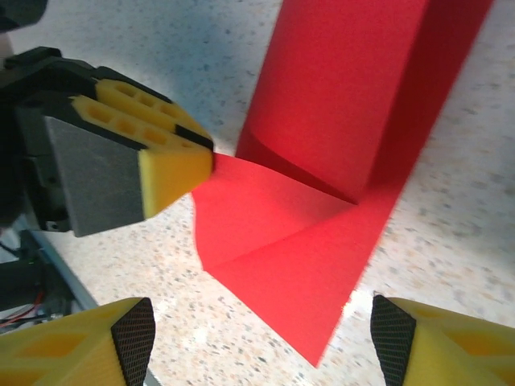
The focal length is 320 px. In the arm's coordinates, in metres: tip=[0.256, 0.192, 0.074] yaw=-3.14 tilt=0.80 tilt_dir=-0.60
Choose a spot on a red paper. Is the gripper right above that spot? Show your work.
Red paper: pixel (358, 74)
Spot straight below the gripper: (358, 265)
Error right in the picture: about 0.002 m
Error up in the picture: about 0.085 m
Picture right, in the arm's axes = (cos(yaw), sin(yaw)) = (cos(-3.14), sin(-3.14)) = (-1.000, -0.002)
Picture up, in the arm's axes = (-sin(yaw), cos(yaw)) = (0.002, -1.000)
Move = error right * picture right + error up * picture up = 0.002 * (-1.000, -0.002) + 0.085 * (0.002, -1.000) = (-0.002, -0.085) m
Target = tip + move = (0.256, 0.192) + (-0.002, -0.085) = (0.254, 0.107) m
Distance to move = sqrt((-0.002)^2 + (-0.085)^2) = 0.085 m
Lined up (within 0.02 m)? 0.085 >= 0.02, so no
